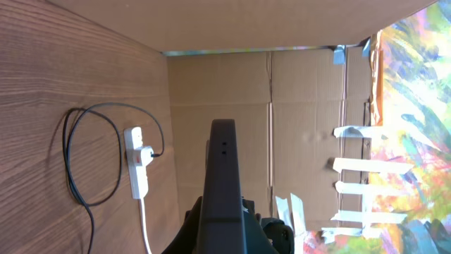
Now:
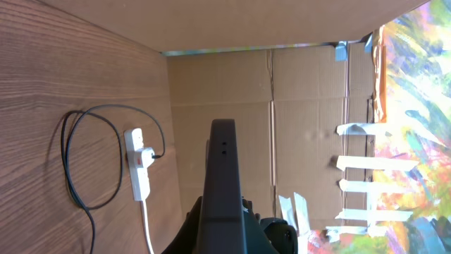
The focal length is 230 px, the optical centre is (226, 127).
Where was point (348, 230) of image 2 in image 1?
[343, 231]
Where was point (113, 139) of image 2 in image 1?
[113, 137]
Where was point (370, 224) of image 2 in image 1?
[365, 226]
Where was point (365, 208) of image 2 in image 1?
[360, 210]
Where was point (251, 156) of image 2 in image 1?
[248, 157]
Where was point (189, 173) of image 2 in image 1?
[187, 172]
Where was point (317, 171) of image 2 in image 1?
[314, 172]
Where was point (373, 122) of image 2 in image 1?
[369, 125]
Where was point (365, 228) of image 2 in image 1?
[360, 229]
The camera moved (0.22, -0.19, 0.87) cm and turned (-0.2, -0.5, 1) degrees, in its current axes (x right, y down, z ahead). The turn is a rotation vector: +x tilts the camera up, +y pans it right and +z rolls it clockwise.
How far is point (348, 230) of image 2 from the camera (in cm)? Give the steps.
In image 1: (343, 231)
Lens distortion: small
With the camera's turn undone = (343, 231) rotated by (0.2, 0.5, -1) degrees = (347, 228)
Disparity in y = 228 - 230 = -2 px, too small to triangulate
Depth ≈ 103.7 cm
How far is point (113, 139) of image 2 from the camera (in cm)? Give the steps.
In image 1: (113, 137)
Lens distortion: small
With the camera's turn undone = (113, 137) rotated by (0.2, 0.5, -1) degrees = (116, 138)
Disparity in x = 116 - 113 = 3 px, too small to triangulate
Depth ≈ 56.8 cm
